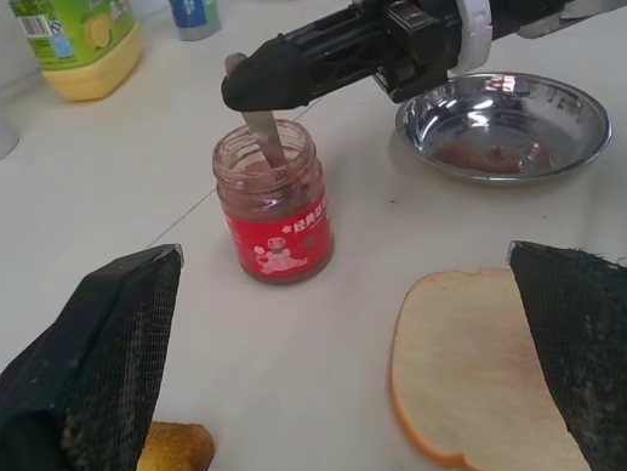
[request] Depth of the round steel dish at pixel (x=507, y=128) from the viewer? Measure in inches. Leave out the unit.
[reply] 13.9
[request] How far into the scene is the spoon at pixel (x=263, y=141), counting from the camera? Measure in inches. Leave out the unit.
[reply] 9.4
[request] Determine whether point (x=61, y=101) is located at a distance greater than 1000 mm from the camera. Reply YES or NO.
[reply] NO
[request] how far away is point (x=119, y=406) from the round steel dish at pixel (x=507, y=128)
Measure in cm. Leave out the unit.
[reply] 34.8
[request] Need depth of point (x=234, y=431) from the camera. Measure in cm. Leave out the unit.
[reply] 21.7
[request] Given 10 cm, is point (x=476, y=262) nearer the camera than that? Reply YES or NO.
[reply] NO
